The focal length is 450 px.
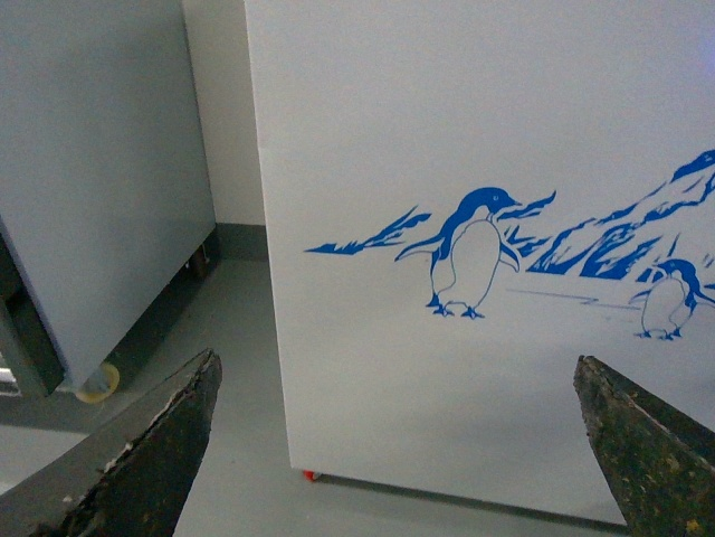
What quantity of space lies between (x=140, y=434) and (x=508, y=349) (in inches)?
15.27

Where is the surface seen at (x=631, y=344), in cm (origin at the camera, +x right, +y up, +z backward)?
(24.1, -6.1, -38.9)

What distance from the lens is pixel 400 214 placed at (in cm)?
37.1

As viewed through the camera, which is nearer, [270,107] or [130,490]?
[130,490]

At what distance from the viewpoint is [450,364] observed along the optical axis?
1.426 feet

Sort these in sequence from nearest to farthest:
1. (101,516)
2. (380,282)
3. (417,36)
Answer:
1. (101,516)
2. (417,36)
3. (380,282)

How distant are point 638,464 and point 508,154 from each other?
28.9 centimetres

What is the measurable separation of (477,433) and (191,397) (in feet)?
1.455

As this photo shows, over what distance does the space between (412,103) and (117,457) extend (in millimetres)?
312

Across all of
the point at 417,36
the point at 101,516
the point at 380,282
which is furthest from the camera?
the point at 380,282

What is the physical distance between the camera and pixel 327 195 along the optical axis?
0.375 m

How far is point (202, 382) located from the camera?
0.291 ft

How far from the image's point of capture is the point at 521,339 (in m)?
0.407

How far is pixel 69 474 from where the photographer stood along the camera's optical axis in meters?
0.062

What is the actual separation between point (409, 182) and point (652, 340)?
253 mm

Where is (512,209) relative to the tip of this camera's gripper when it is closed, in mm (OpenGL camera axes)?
(113, 73, -250)

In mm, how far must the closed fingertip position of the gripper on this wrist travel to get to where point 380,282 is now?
305

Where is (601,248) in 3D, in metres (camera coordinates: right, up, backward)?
(0.195, 0.021, -0.354)

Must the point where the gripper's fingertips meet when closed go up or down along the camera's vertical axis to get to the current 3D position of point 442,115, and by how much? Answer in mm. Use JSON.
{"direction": "up", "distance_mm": 139}

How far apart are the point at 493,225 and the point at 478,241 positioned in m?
0.018

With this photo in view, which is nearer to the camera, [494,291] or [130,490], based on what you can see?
[130,490]

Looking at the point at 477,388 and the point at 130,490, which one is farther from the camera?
the point at 477,388

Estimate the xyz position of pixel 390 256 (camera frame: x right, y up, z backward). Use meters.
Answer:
(0.029, 0.016, -0.391)

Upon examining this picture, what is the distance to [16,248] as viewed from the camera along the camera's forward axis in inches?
20.63

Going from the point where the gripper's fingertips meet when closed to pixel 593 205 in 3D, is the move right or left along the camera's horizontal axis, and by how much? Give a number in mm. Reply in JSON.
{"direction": "right", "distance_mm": 172}

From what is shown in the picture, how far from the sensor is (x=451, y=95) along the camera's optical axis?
1.050ft

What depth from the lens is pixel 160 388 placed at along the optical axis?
8.3cm
